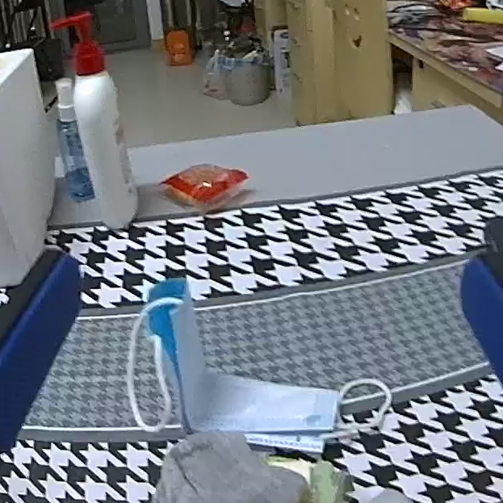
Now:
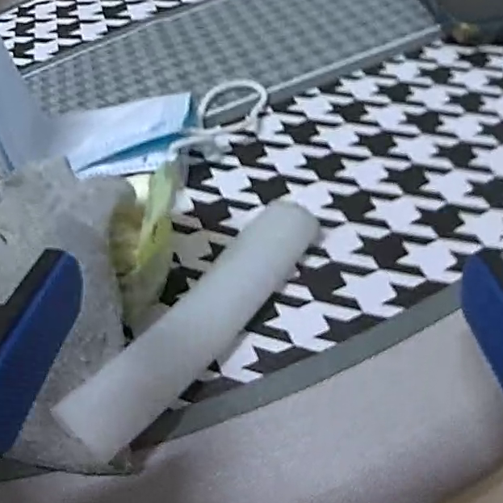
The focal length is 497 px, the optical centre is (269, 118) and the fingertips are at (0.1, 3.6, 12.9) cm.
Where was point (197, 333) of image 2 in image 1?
out of view
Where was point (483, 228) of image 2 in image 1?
out of view
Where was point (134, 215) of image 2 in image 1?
[307, 501]
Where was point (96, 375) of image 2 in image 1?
out of view
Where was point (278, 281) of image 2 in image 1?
out of view
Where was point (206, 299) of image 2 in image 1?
out of view
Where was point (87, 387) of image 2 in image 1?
out of view
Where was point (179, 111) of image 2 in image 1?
[329, 409]
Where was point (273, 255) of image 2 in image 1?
out of view
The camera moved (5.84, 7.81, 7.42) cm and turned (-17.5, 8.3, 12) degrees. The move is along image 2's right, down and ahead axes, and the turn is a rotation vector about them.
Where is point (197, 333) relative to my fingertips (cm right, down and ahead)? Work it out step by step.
Same point in image 1: out of view, so can't triangulate
Estimated depth ≈ 14.0 cm
Right of the camera ≈ -2.2 cm
Down from the camera ≈ 6.6 cm
From the fingertips = (right, down, depth) − fingertips = (-2.2, 6.6, 14.0) − (0.1, 3.6, 12.9) = (-2.3, 3.0, 1.1) cm
Is that point where the fingertips would close? no
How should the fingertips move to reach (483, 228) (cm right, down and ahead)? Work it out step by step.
Same point in image 1: out of view, so can't triangulate
Estimated depth ≈ 16.4 cm
Right of the camera ≈ 7.7 cm
Down from the camera ≈ 4.0 cm
From the fingertips = (right, down, depth) − fingertips = (7.7, 4.0, 16.4) − (0.1, 3.6, 12.9) = (7.6, 0.4, 3.5) cm
Is that point where the fingertips would close? no
